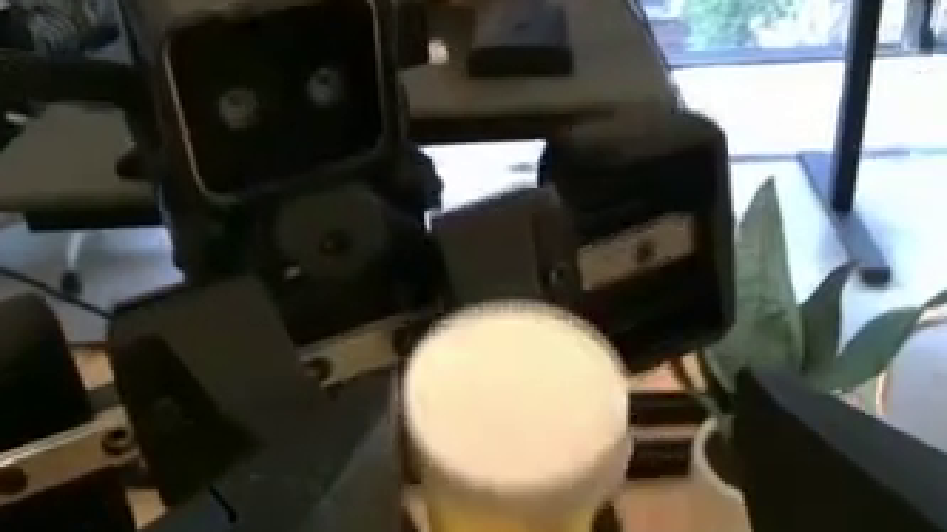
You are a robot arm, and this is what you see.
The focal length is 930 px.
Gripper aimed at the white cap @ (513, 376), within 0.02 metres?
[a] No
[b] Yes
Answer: b
